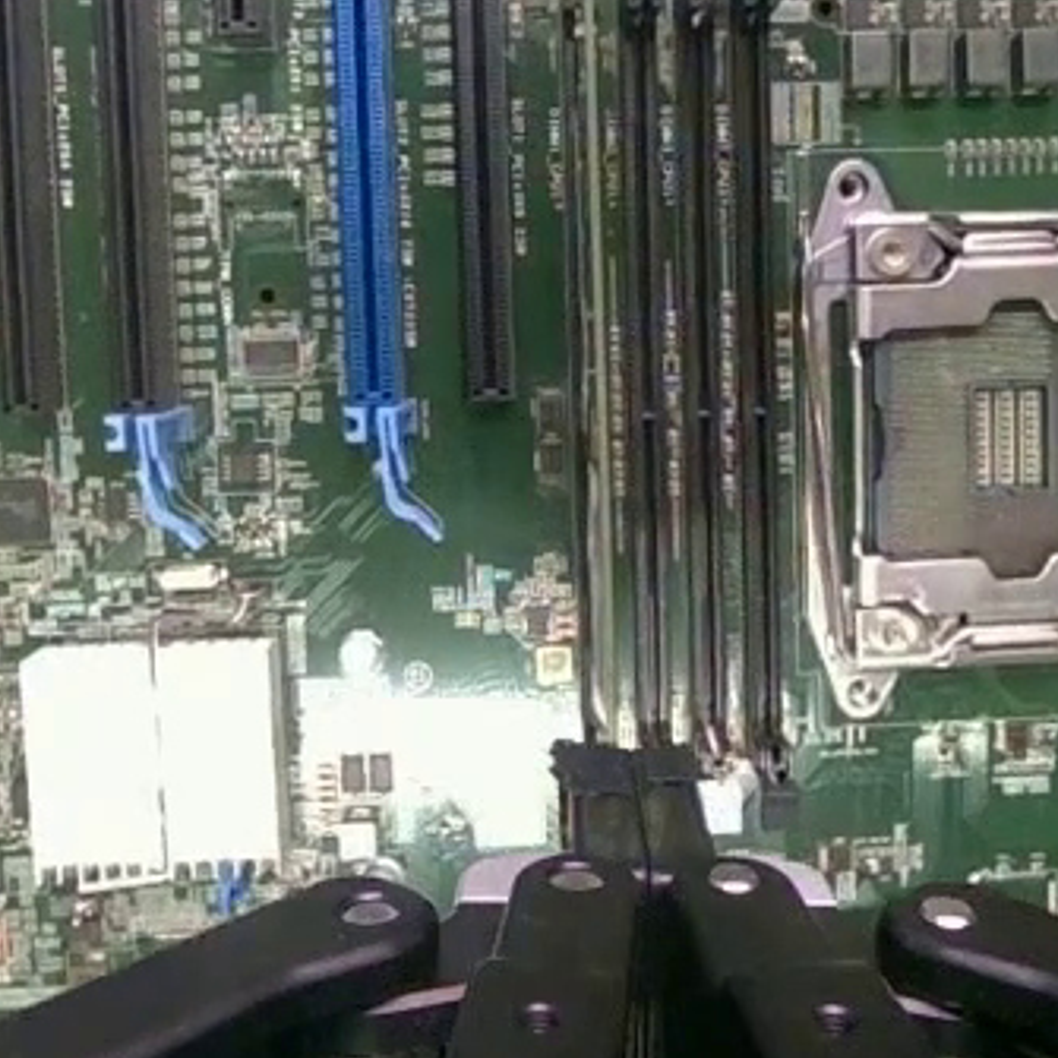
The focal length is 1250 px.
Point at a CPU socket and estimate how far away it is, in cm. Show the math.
Location: (1015, 491)
Edges: (1016, 216), (1024, 661)
Size in the image = sqrt((1024 - 1016)^2 + (661 - 216)^2) = 445 px
Real size: about 8.3 cm
Depth = focal length * real size / size in the image = 1250 * 8.3 / 445 = 23.3 cm
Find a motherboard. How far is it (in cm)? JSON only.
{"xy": [721, 197], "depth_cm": 22.7}
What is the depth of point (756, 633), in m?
0.232
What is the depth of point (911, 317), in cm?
22.3
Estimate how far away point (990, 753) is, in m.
0.237
